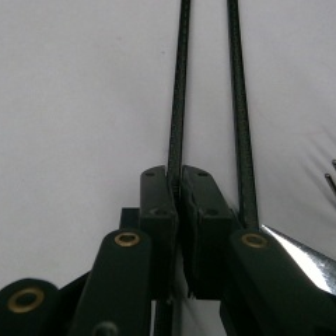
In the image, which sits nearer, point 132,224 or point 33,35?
point 132,224

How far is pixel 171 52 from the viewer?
0.138 metres

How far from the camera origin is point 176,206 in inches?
3.68

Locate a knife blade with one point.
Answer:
(308, 264)

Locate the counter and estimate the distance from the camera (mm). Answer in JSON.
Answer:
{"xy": [21, 105], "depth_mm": 127}

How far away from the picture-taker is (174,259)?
0.257 feet

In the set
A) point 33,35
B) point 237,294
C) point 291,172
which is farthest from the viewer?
point 33,35

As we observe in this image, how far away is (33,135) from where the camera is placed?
0.122 m

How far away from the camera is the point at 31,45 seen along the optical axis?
13.9cm

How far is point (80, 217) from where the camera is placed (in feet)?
0.361

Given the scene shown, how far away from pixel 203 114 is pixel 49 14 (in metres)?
0.093

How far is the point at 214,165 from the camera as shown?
0.388 feet

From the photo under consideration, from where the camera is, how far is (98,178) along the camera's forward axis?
11.6cm

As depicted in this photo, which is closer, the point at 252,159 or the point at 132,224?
the point at 132,224

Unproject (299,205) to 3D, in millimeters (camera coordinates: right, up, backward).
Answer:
(47, -13, -113)

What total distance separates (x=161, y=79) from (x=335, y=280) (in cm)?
9.6

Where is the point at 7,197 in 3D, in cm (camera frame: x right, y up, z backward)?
(-6.2, -1.2, -11.2)

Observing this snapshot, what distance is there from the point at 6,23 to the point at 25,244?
4.36 inches

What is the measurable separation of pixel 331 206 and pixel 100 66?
0.109 metres
